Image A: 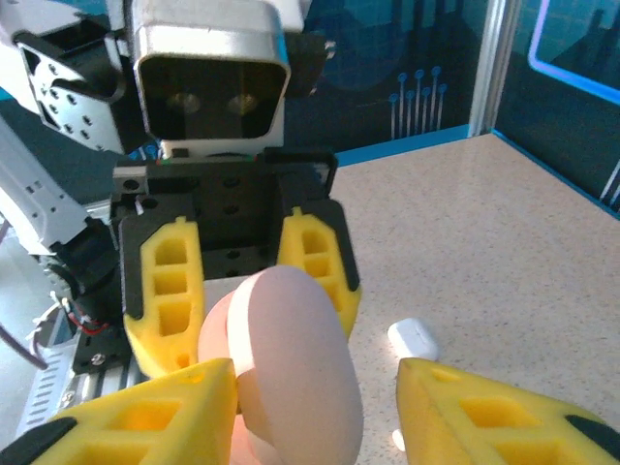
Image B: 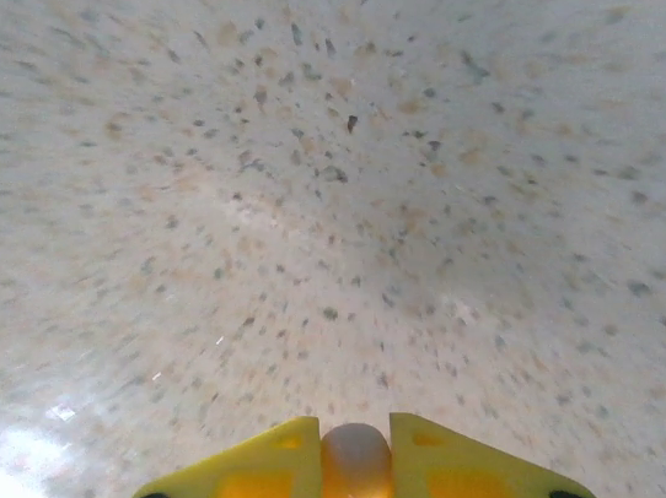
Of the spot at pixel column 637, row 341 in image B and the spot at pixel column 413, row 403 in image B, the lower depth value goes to the spot at pixel column 637, row 341 in image B.
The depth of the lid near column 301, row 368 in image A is 3.6 in.
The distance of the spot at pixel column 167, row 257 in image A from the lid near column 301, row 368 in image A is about 2.8 in.
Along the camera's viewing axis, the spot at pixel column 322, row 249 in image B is 4.5 in out.
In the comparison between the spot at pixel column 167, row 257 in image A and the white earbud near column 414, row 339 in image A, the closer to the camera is the spot at pixel column 167, row 257 in image A.
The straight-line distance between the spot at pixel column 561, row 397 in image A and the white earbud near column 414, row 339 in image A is 6.1 in.
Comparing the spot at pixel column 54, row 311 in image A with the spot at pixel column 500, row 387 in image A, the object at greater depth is the spot at pixel column 54, row 311 in image A.
